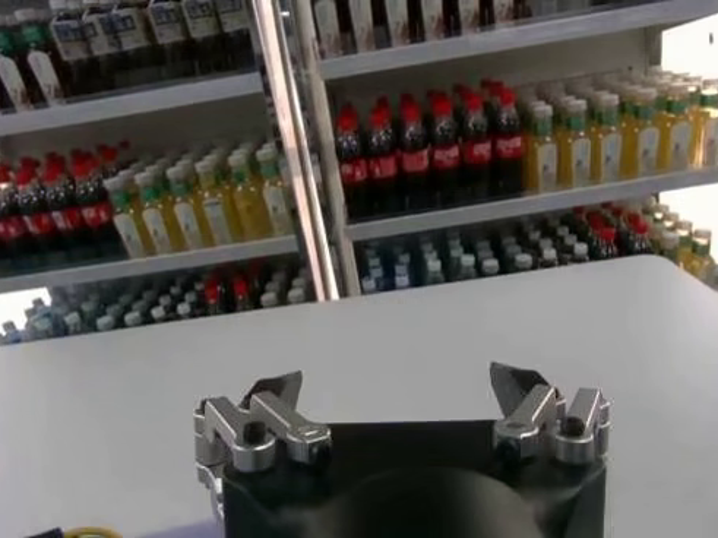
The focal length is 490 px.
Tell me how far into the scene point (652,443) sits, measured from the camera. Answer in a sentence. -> In camera coordinates, point (652,443) has a depth of 32.6 centimeters.
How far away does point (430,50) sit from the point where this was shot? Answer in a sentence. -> From where the picture was taken, point (430,50) is about 100.5 centimeters away.
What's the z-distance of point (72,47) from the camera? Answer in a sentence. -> The distance between the lens and point (72,47) is 107.5 centimeters.
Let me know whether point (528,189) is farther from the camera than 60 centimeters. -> yes
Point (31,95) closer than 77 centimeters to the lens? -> no
